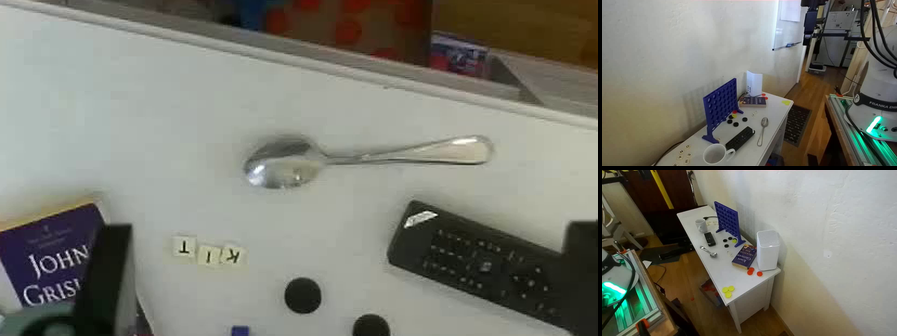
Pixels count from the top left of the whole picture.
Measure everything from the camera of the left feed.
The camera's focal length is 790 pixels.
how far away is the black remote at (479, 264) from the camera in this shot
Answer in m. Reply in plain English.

Close to 0.65 m.

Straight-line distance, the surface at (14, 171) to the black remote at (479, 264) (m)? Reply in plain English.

Around 0.39 m.

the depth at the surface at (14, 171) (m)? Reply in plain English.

The depth is 0.67 m.

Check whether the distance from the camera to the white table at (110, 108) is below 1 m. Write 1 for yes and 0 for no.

1

